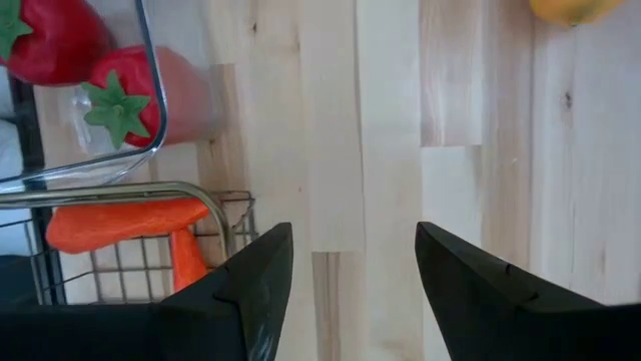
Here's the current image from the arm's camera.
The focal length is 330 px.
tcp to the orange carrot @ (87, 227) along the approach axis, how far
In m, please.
In the gripper's forward direction, the gap from the tips to the orange carrot @ (87, 227) measures 0.120 m.
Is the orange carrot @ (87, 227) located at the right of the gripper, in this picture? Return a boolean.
False
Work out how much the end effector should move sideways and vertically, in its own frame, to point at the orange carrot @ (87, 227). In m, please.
In the gripper frame, pointing the fingers straight at the orange carrot @ (87, 227) calls for a shift of 0.191 m left and 0.060 m down.
